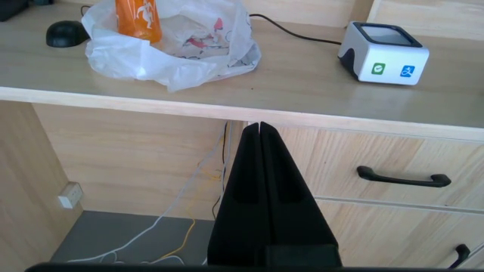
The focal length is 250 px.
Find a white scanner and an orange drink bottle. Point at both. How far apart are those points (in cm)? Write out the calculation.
White scanner: at (383, 63), depth ≈ 36.0 cm
Orange drink bottle: at (138, 17), depth ≈ 37.2 cm
Offset in the image plane ≈ 37.6 cm
Depth offset = 37.2 − 36.0 = 1.2 cm
Distance = √(offset in the image plane² + depth offset²) = √(37.6² + 1.2²) = 37.6 cm
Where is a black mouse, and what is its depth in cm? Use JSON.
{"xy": [64, 32], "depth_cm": 40.4}
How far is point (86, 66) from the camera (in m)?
0.365
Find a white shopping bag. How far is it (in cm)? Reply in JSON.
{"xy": [181, 45], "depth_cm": 44.7}
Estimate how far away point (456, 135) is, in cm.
29.1
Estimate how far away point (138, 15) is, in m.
0.371
